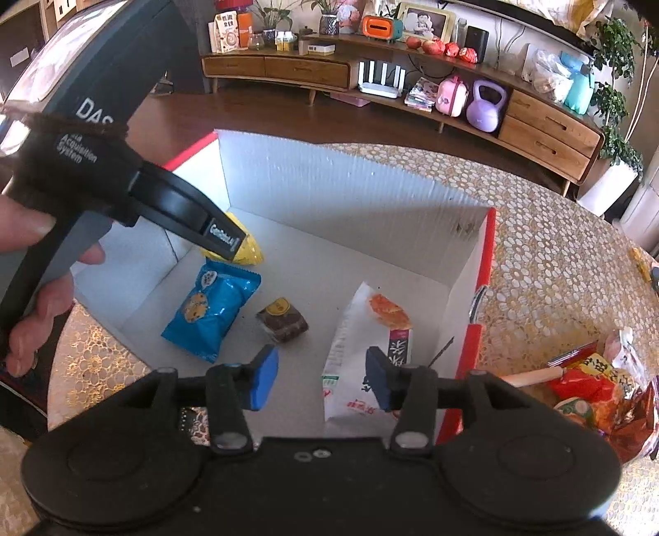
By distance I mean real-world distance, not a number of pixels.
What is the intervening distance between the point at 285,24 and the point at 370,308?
217.3 centimetres

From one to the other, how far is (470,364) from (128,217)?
172mm

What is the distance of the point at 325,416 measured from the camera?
0.171 meters

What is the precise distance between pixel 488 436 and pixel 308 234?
0.955ft

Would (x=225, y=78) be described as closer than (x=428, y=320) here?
No

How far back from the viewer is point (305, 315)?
0.880ft

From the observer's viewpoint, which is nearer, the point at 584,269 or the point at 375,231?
the point at 375,231

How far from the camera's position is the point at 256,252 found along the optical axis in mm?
294

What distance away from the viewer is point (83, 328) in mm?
249

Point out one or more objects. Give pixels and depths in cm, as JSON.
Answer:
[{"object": "white packet", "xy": [351, 344], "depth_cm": 22.1}, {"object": "blue cookie packet", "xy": [211, 307], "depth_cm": 22.9}, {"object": "gold patterned tablecloth", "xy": [556, 256], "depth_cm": 32.6}, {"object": "small dark brown snack", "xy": [281, 322], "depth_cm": 23.5}, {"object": "yellow candy packet", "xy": [248, 252], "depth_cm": 28.4}]

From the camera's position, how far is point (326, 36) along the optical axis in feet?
4.263

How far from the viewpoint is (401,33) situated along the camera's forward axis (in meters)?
1.201

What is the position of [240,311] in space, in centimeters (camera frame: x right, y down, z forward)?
(-7.4, 2.7, 26.9)

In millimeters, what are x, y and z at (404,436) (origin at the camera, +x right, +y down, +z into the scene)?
(17, 33, 57)

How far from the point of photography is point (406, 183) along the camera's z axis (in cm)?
23.4

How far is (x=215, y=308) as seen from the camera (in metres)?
0.230

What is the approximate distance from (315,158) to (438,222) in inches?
4.73

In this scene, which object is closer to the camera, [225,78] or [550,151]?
[550,151]
